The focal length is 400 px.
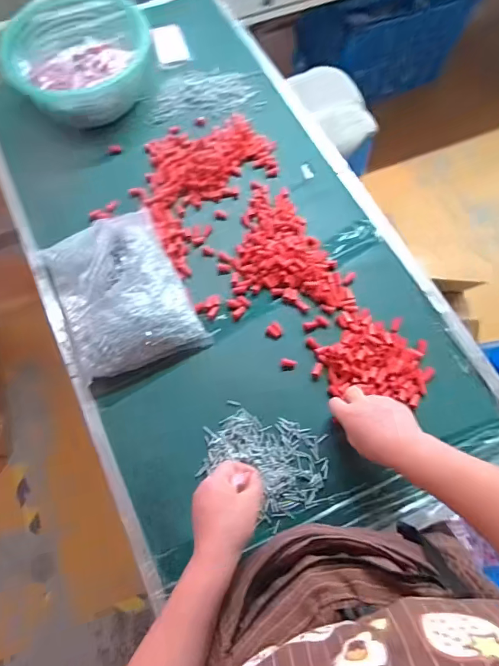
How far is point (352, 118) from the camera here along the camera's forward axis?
1223 millimetres

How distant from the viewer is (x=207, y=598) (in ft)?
1.17

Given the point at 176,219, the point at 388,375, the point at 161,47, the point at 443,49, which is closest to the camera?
the point at 388,375

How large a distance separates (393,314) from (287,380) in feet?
0.73

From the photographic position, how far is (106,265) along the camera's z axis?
25.07 inches

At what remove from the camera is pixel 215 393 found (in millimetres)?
619

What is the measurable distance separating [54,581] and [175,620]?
3.513 feet

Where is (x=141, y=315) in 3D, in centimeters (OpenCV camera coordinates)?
(-16.7, -2.3, 60.7)

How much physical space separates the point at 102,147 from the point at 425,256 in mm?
1516

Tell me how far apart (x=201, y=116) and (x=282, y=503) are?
736 millimetres

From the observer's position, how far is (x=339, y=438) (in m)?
0.59

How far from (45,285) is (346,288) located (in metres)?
0.51

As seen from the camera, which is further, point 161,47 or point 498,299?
point 498,299

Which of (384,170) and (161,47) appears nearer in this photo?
(161,47)

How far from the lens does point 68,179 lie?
79.8 centimetres

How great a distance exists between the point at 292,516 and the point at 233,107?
0.78 meters

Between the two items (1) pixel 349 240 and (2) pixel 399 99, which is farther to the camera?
(2) pixel 399 99

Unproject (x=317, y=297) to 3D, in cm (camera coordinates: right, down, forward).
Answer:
(10.9, -5.3, 70.2)

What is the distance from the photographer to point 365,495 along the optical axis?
1.852 ft

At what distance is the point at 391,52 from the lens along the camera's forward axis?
6.015 feet

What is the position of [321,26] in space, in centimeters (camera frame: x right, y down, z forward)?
(26.7, -119.4, 178.6)

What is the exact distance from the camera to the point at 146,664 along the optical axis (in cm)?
31.5

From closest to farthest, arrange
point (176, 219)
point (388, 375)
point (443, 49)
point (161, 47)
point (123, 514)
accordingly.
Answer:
point (123, 514)
point (388, 375)
point (176, 219)
point (161, 47)
point (443, 49)
